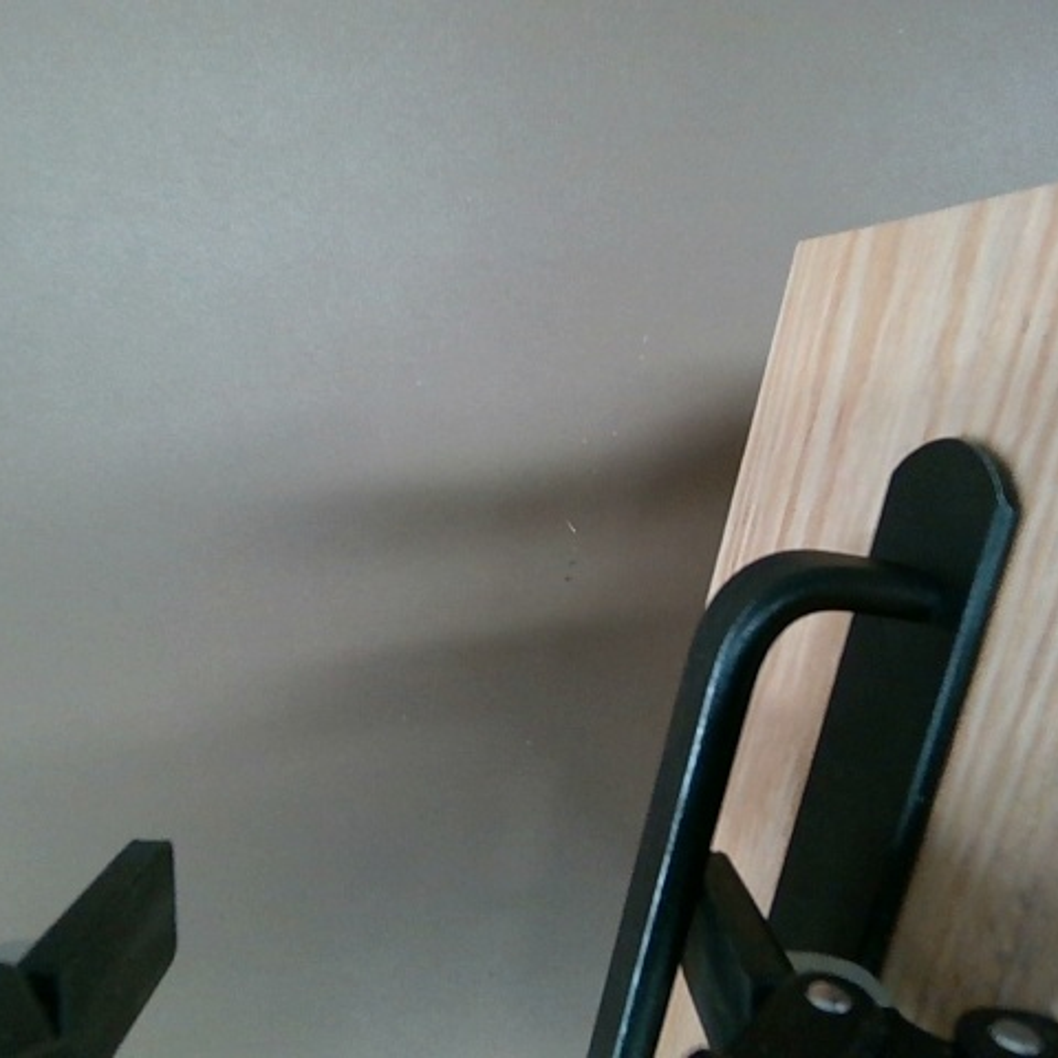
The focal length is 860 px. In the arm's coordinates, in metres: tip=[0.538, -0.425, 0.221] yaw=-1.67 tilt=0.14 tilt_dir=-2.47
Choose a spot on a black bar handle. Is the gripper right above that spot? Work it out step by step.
Black bar handle: pixel (679, 772)
Where the gripper would land: (403, 532)
Error right in the image ≈ 0.040 m
Error up in the image ≈ 0.025 m (measured parallel to the ground, though from here the point appears below the landing spot)
Image right, in the arm's axes = (cos(yaw), sin(yaw)) = (cos(-1.67), sin(-1.67)) = (-0.099, -0.995)
Image up, in the arm's axes = (-sin(yaw), cos(yaw)) = (0.995, -0.099)
Move = error right × image right + error up × image up = 0.040 × (-0.099, -0.995) + 0.025 × (0.995, -0.099) = (0.021, -0.042) m
Target = tip + move = (0.538, -0.425) + (0.021, -0.042) = (0.559, -0.467) m
Length of the move = √(0.021² + (-0.042)²) = 0.047 m
Lined up (within 0.02 m)? 0.047 ≥ 0.02, so no
